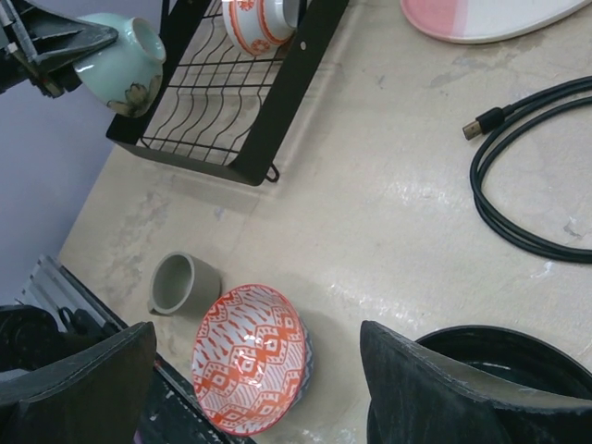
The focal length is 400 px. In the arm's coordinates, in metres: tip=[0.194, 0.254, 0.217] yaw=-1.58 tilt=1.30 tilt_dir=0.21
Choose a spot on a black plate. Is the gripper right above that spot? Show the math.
Black plate: pixel (502, 351)
Spot straight below the gripper: (425, 382)
Offset right in the picture ≈ 0.056 m
Offset up in the picture ≈ 0.013 m
Picture right, in the arm's axes = (cos(yaw), sin(yaw)) = (cos(-1.58), sin(-1.58)) = (-0.009, -1.000)
Picture up, in the arm's axes = (-sin(yaw), cos(yaw)) = (1.000, -0.009)
Move = offset right × picture right + offset up × picture up = 0.056 × (-0.009, -1.000) + 0.013 × (1.000, -0.009) = (0.012, -0.056) m
Target = tip + move = (0.194, 0.254) + (0.012, -0.056) = (0.206, 0.198) m
Length of the move = √(0.012² + (-0.056)²) = 0.057 m
Lined up (within 0.02 m)? 0.057 ≥ 0.02, so no
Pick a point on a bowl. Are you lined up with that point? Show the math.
Bowl: pixel (252, 365)
Spot straight below the gripper: (425, 382)
Offset right in the picture ≈ -0.148 m
Offset up in the picture ≈ 0.025 m
Picture right, in the arm's axes = (cos(yaw), sin(yaw)) = (cos(-1.58), sin(-1.58)) = (-0.009, -1.000)
Picture up, in the arm's axes = (-sin(yaw), cos(yaw)) = (1.000, -0.009)
Move = offset right × picture right + offset up × picture up = -0.148 × (-0.009, -1.000) + 0.025 × (1.000, -0.009) = (0.026, 0.148) m
Target = tip + move = (0.194, 0.254) + (0.026, 0.148) = (0.220, 0.402) m
Length of the move = √(0.026² + 0.148²) = 0.150 m
Lined up (within 0.02 m)? 0.150 ≥ 0.02, so no
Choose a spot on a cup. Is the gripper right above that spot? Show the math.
Cup: pixel (194, 287)
Spot straight below the gripper: (425, 382)
Offset right in the picture ≈ -0.190 m
Offset up in the picture ≈ 0.099 m
Picture right, in the arm's axes = (cos(yaw), sin(yaw)) = (cos(-1.58), sin(-1.58)) = (-0.009, -1.000)
Picture up, in the arm's axes = (-sin(yaw), cos(yaw)) = (1.000, -0.009)
Move = offset right × picture right + offset up × picture up = -0.190 × (-0.009, -1.000) + 0.099 × (1.000, -0.009) = (0.101, 0.189) m
Target = tip + move = (0.194, 0.254) + (0.101, 0.189) = (0.295, 0.443) m
Length of the move = √(0.101² + 0.189²) = 0.214 m
Lined up (within 0.02 m)? 0.214 ≥ 0.02, so no
